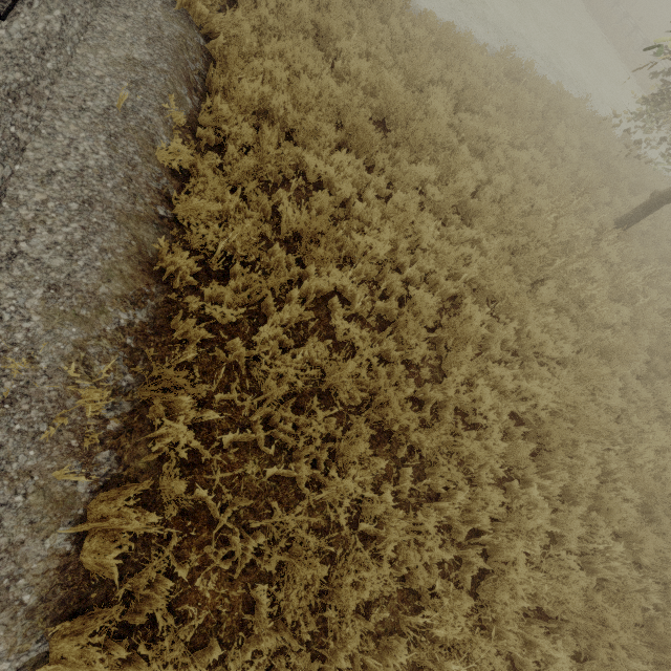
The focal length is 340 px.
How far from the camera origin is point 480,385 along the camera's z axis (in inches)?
183

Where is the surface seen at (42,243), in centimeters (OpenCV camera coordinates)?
(-264, -83, 302)

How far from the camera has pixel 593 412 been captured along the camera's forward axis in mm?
5852

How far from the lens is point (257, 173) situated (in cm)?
480

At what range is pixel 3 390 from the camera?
2.52m

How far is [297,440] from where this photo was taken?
3541 millimetres

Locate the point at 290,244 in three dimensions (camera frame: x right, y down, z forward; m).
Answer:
(-0.65, -1.33, 4.91)

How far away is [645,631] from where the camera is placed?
4340 mm

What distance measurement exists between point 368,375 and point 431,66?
28.6 ft

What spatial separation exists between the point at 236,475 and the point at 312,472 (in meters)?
0.80

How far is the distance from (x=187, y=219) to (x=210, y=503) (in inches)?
126

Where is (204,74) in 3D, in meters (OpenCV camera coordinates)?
(-2.04, -4.08, 5.25)

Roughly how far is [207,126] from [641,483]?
28.4 ft

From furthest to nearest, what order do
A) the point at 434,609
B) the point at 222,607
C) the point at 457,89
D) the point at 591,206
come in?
the point at 591,206, the point at 457,89, the point at 434,609, the point at 222,607

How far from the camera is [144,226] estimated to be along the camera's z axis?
3654 mm

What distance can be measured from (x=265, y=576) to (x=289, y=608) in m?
0.38

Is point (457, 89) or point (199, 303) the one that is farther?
point (457, 89)

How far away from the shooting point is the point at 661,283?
8914mm

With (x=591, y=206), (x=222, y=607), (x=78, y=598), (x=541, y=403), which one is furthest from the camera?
(x=591, y=206)

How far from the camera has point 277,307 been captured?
4016 mm

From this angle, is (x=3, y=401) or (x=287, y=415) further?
(x=287, y=415)

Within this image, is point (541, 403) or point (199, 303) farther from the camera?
point (541, 403)
